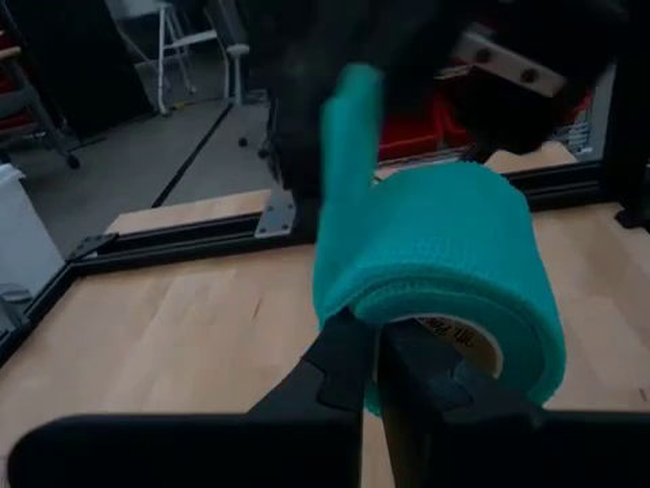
Query: From the camera, how far is the roll @ 447,271? Measure in centimeters. Digits only.
Result: 9
Query: In the actual world, pixel 141,330 is how far from the roll @ 447,271? Measure in centimeters. Digits only.
Result: 49
Query: what is distance of pixel 141,330 to the camera
Measure in centimeters. Digits only.
Result: 51
